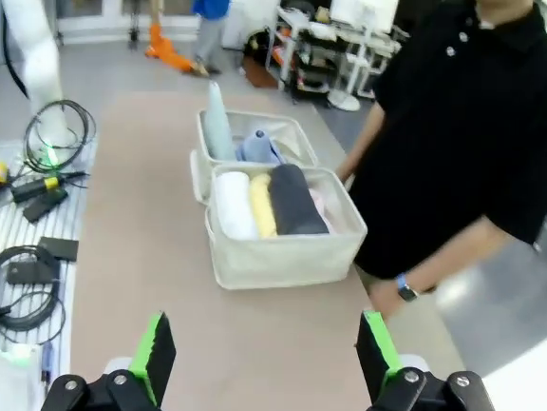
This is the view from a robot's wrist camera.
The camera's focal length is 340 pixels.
Tell me how far into the scene the point at (398,283) sits, measured from the camera. Roughly is fine.
Answer:
around 71 cm
I'd like the distance from the camera to the point at (313,318). Roughly is fine.
Answer:
around 64 cm
Which one is deeper in the image, the point at (405,312) or the point at (165,281)?
Answer:
the point at (405,312)
Any idea how far the point at (9,229) is from the point at (165,281)? Roughly is fine.
Answer:
around 56 cm
I want to know how far the point at (217,48) is from the camera. Roughly is fine.
Answer:
around 330 cm
Has the point at (9,229) got more than 44 cm of space between it and the camera?
Answer:
yep
300 cm: is the point at (186,14) farther than that from the camera?
Answer:
yep
